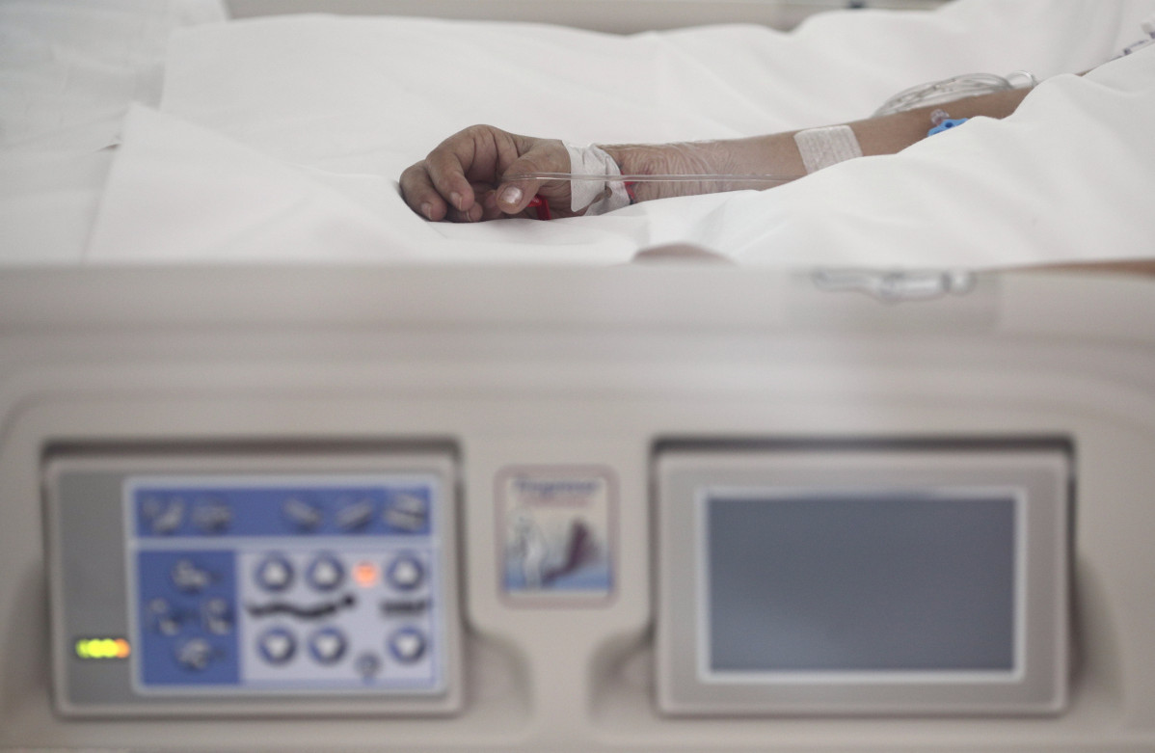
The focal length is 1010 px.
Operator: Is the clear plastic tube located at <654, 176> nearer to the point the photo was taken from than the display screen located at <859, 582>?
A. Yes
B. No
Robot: B. No
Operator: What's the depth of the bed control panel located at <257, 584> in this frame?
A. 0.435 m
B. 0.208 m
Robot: A. 0.435 m
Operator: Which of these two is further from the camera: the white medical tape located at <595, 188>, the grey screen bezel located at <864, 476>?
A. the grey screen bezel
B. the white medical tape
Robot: B. the white medical tape
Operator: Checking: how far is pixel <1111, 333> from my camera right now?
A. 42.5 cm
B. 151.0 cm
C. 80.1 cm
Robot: A. 42.5 cm
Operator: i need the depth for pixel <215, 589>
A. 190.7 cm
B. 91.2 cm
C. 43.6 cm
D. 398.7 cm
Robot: C. 43.6 cm
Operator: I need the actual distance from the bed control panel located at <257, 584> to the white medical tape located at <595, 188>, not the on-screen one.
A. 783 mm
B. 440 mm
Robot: B. 440 mm
